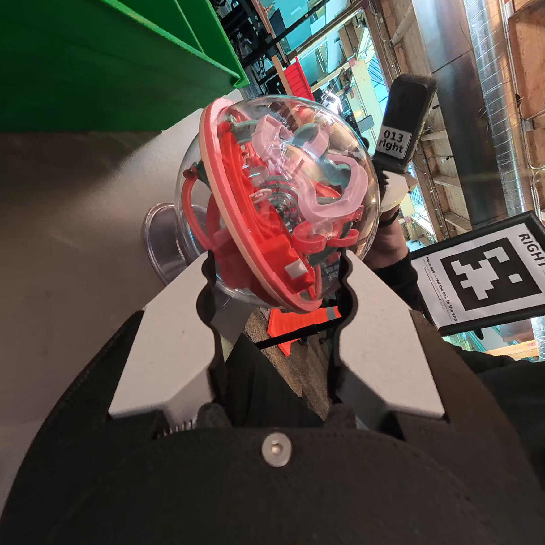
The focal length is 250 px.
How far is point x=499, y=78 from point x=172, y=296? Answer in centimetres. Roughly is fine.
I get 423cm.

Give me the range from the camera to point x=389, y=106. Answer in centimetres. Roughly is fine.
28cm.

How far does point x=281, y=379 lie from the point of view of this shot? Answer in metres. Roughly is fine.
I'd estimate 0.39m.

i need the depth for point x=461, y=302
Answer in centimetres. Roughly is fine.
Close to 62cm.

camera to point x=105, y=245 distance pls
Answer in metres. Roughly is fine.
It's 0.16m away.

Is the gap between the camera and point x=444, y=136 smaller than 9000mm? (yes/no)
yes

